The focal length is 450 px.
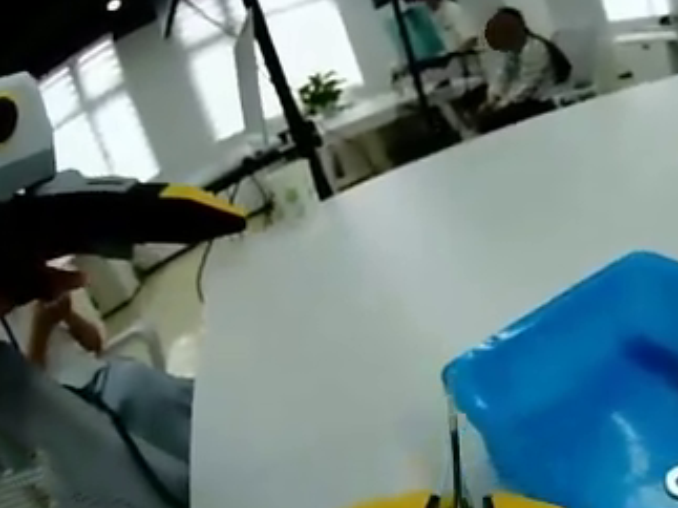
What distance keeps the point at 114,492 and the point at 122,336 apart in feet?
3.502

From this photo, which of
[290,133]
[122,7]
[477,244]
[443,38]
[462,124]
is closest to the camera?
[477,244]

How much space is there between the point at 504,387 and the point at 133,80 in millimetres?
4577

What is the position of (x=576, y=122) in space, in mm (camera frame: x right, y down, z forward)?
(378, -226, 633)

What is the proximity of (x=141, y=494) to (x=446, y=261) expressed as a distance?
29.4 centimetres

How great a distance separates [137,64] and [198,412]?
14.514 ft

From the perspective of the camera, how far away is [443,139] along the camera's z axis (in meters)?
2.337

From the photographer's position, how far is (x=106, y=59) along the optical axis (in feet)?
12.098

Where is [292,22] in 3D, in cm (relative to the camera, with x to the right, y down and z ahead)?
(-57.0, -224.6, 393.3)

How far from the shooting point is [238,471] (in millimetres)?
239

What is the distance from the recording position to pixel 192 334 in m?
2.521

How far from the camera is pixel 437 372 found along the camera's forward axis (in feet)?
0.807

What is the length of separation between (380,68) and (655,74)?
2641 millimetres

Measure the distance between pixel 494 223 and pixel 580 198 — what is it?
89 millimetres

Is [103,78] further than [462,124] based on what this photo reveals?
Yes

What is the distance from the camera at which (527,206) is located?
402 millimetres

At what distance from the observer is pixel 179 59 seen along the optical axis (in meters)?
3.841

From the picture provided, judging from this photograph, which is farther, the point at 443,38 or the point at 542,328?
the point at 443,38

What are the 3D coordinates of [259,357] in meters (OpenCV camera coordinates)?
(-0.067, 0.082, 0.349)

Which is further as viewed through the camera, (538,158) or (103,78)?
(103,78)

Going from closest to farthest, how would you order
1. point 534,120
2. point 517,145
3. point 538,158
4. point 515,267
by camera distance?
point 515,267
point 538,158
point 517,145
point 534,120

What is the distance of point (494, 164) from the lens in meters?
0.567

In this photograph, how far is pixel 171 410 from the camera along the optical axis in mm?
677
